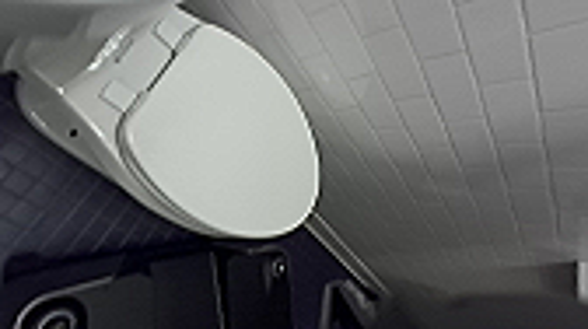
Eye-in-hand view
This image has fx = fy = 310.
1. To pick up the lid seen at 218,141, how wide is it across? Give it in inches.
The real width of the lid seen at 218,141 is roughly 15.8 in.
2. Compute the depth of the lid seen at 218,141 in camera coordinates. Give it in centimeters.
The lid seen at 218,141 sits 56.0 cm from the camera.
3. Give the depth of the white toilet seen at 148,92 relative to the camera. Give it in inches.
Along the camera's viewing axis, the white toilet seen at 148,92 is 19.4 in out.
